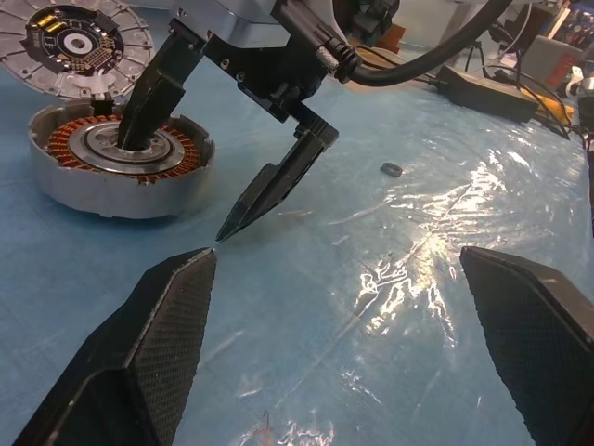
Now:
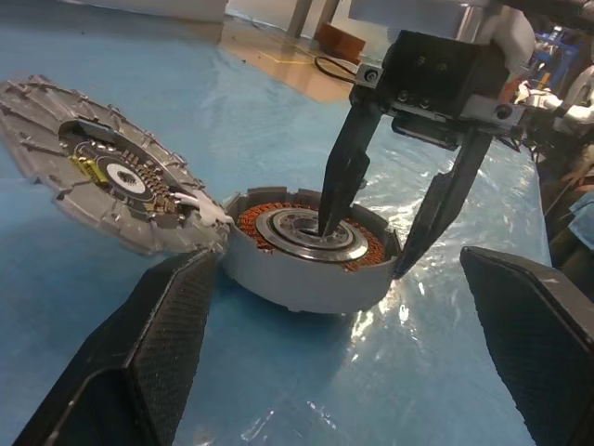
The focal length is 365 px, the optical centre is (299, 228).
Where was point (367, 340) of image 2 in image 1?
[396, 317]
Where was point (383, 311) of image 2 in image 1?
[413, 292]
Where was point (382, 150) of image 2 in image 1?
[419, 139]
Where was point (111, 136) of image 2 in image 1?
moved
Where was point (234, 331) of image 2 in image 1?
[274, 302]
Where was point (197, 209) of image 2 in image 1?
moved
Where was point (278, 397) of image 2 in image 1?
[313, 360]
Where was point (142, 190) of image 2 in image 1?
moved
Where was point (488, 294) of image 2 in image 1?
on the gripper
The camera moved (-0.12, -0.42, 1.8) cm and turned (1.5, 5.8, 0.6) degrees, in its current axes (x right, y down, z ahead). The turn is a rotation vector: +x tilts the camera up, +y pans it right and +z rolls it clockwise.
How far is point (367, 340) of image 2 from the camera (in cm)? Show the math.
Match in image 1: (396, 317)
Lens distortion: small
With the camera's turn undone = (396, 317) rotated by (-1.5, -5.8, -0.6) degrees = (359, 324)
Shift in y = 324 - 340 = -16 px
Pixels from centre = 324 - 228 = 96 px
Depth = (focal length · move down - pixels from centre · move ahead) / shift = (365 · (-0.42) - 96 · 1.8) / (-16) = (-153.3 - 172.8) / (-16) = -326.1 / (-16) = 20.4 cm
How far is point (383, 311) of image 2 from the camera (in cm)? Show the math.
Match in image 1: (413, 292)
Lens distortion: small
With the camera's turn undone = (413, 292) rotated by (-1.5, -5.8, -0.6) degrees = (375, 299)
Shift in y = 299 - 311 = -12 px
Pixels from centre = 299 - 228 = 71 px
Depth = (focal length · move down - pixels from centre · move ahead) / shift = (365 · (-0.42) - 71 · 1.8) / (-12) = (-153.3 - 127.8) / (-12) = -281.1 / (-12) = 23.4 cm
